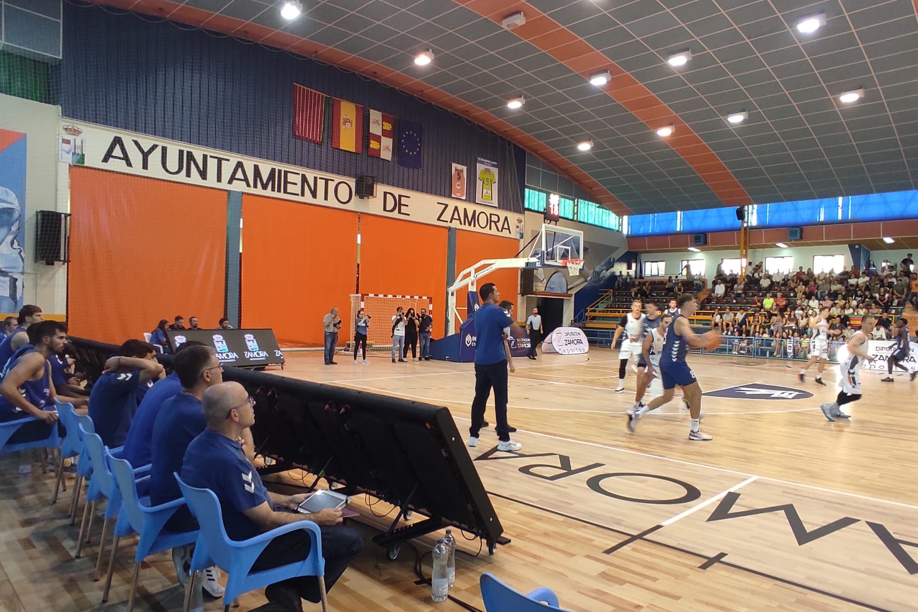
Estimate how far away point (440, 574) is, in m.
3.270
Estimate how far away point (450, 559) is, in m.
3.365
